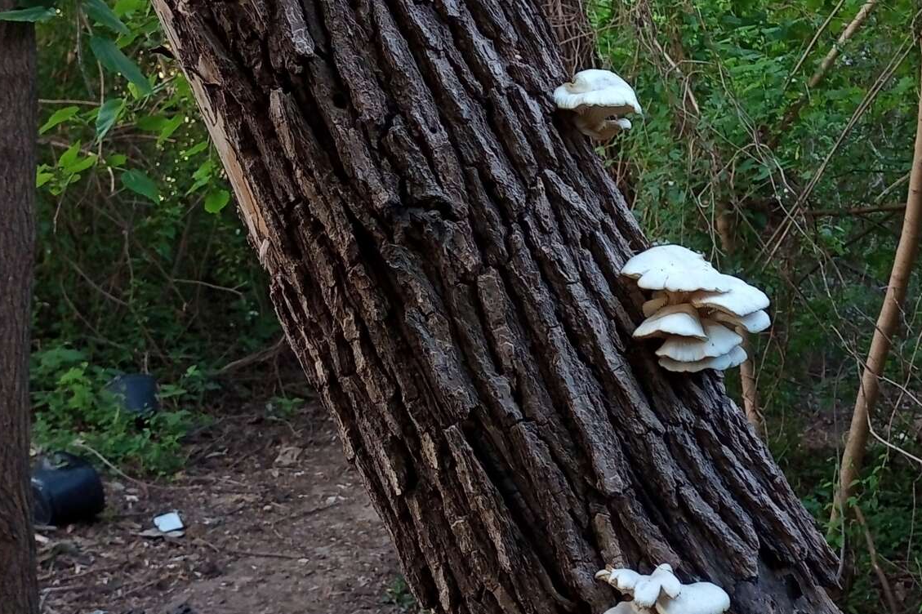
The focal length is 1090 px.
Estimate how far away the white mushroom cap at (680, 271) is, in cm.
126.4
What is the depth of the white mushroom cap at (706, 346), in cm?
126.3
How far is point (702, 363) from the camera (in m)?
1.271
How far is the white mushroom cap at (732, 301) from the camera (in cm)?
126.1
